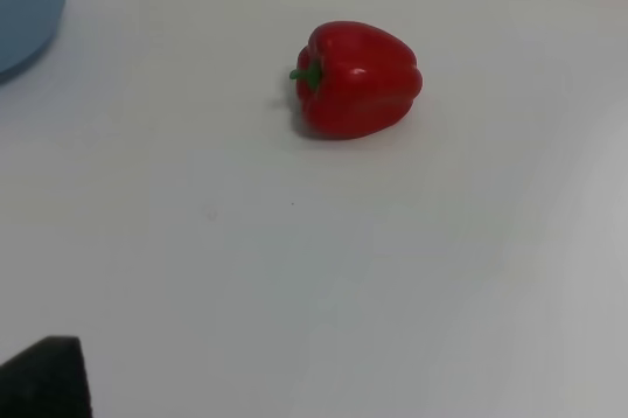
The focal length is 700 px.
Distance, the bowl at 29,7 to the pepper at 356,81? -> Roughly 23.5 centimetres.
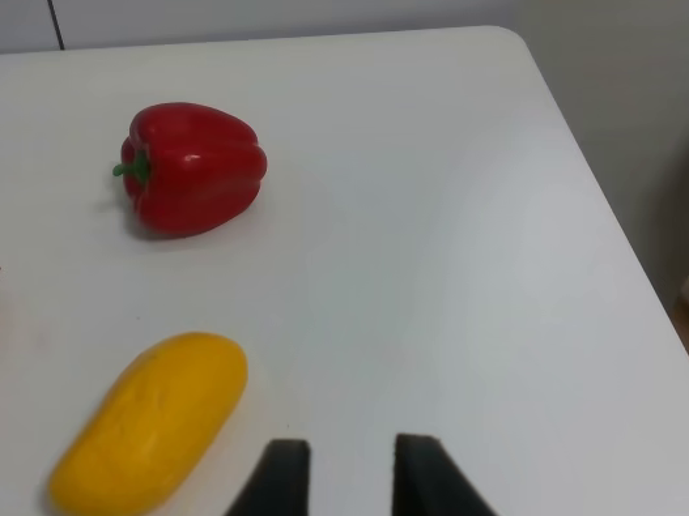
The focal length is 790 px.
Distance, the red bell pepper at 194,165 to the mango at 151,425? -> Roughly 17.6 centimetres.
